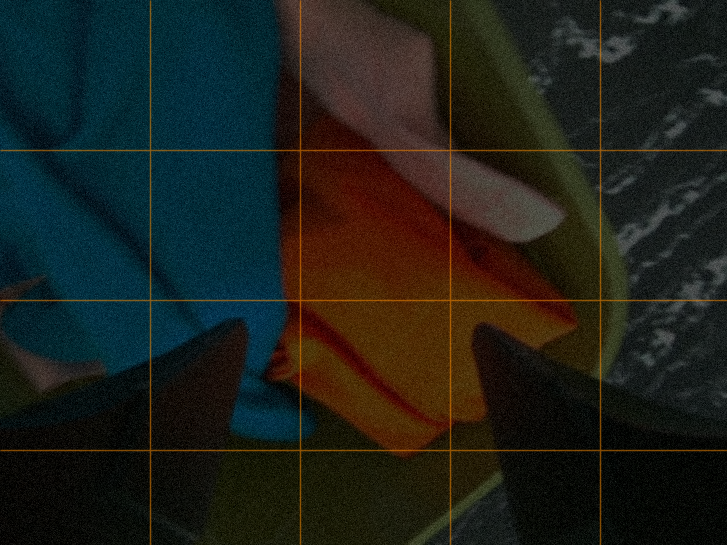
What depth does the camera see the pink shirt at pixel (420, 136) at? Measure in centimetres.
Around 16cm
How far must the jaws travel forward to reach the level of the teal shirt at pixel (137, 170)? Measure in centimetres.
Around 5cm
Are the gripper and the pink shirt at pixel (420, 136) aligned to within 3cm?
No
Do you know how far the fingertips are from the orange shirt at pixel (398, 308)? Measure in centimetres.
Around 5cm
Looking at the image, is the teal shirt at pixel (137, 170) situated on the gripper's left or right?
Left
